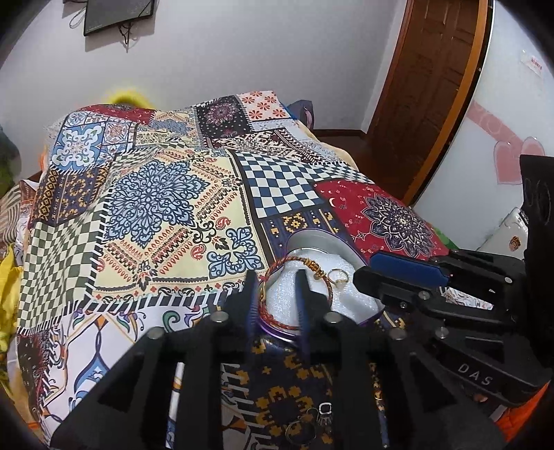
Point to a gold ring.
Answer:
(338, 276)

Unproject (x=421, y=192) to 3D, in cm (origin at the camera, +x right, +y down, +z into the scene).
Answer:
(82.7, -17.3, 101.1)

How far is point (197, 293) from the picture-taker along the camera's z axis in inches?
6.39

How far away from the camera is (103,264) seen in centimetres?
14.6

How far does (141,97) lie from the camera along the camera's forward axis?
85.8 centimetres

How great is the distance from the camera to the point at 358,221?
24.0 cm

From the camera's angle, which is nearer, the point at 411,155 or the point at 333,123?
the point at 411,155

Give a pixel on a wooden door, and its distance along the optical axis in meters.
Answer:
(426, 87), 1.127 meters

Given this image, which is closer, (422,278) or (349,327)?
(349,327)

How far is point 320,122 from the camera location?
1669 millimetres

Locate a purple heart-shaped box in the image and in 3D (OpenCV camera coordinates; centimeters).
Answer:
(349, 250), at (6.3, 2.3, 17.7)

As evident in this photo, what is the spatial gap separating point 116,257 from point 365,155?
1.953m

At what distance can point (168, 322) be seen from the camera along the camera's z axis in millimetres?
132

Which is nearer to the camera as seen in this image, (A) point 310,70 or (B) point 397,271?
(B) point 397,271

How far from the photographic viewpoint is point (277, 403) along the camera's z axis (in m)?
0.109

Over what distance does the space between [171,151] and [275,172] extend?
15.3 cm

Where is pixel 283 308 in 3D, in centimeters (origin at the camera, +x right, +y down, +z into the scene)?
(0.4, 6.2, 14.7)

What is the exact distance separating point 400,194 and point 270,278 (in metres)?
1.604

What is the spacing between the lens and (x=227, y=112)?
1.790 ft

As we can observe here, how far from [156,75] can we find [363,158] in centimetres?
168.9
